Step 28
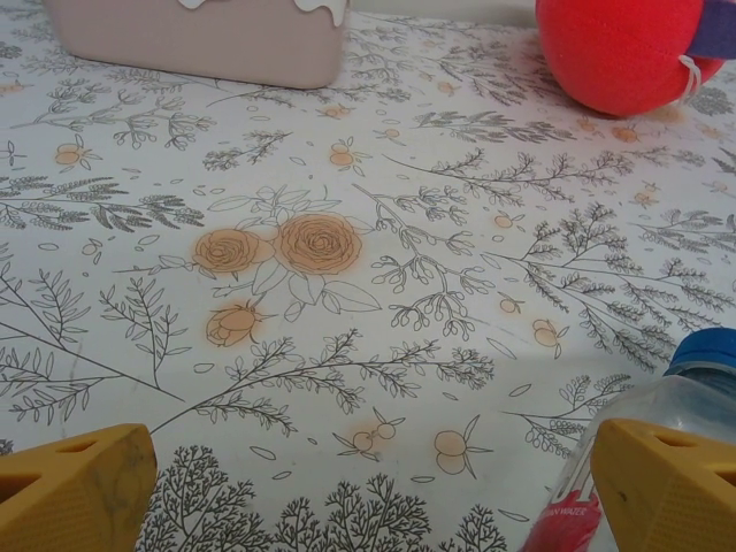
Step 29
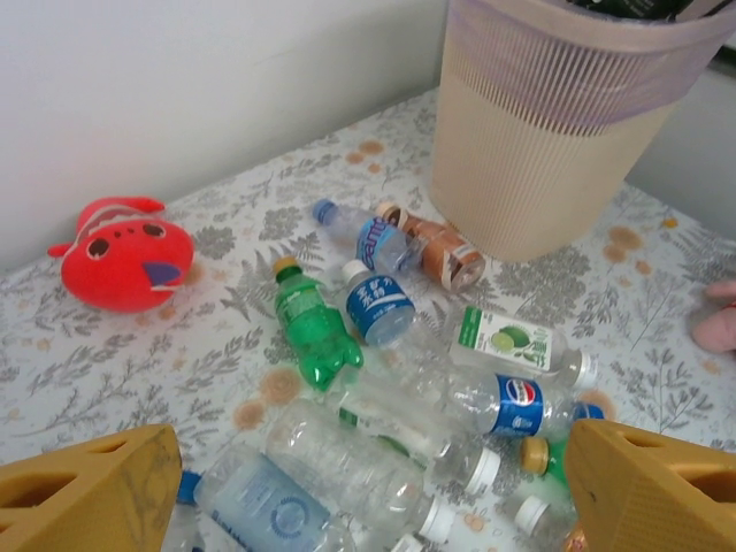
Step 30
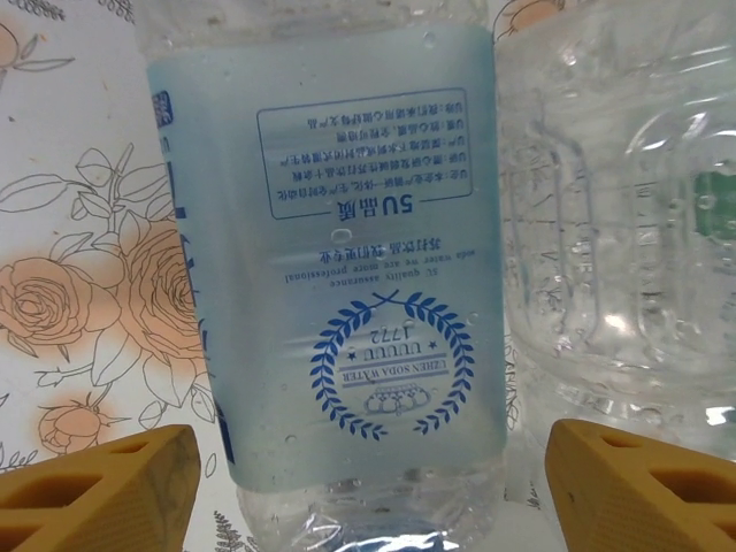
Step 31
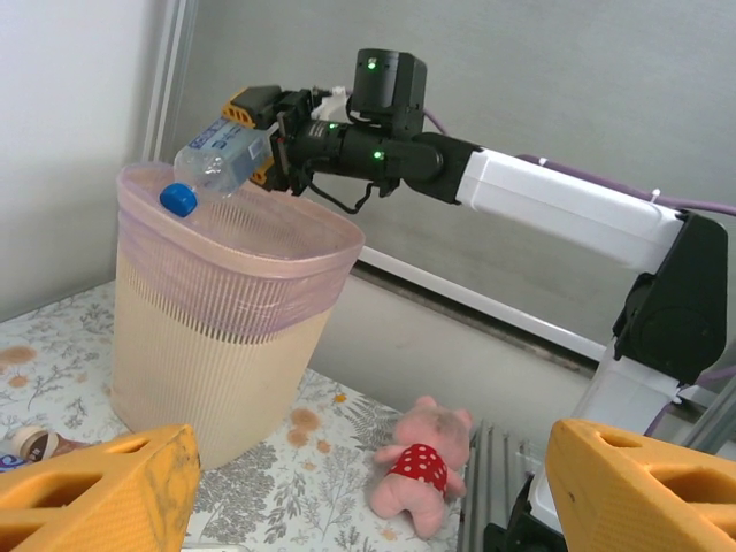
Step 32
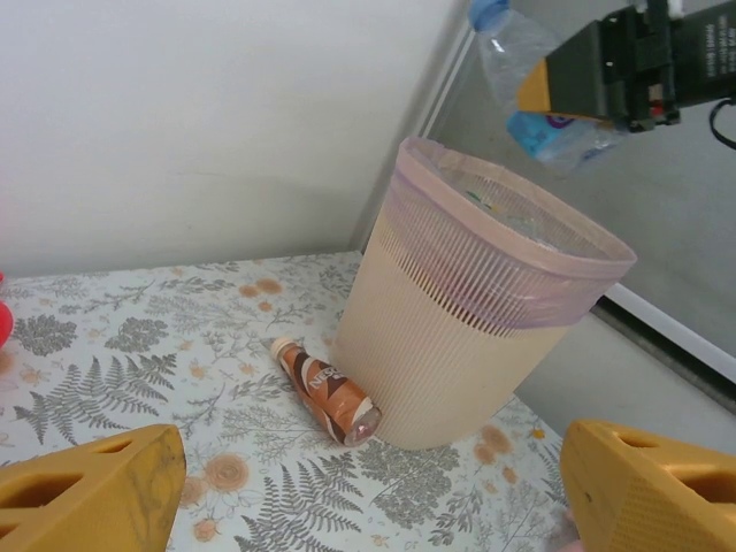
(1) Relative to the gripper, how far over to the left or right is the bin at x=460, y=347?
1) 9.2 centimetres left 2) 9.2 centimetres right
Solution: 2
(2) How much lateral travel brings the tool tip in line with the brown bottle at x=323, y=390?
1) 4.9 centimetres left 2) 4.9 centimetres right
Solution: 1
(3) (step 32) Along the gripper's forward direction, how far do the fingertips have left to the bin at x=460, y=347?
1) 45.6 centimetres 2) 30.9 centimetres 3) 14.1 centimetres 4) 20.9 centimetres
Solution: 2
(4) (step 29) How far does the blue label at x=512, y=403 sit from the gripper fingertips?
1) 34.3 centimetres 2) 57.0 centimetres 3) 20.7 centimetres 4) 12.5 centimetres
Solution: 1
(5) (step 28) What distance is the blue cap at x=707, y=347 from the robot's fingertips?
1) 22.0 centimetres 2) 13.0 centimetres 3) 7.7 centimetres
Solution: 2
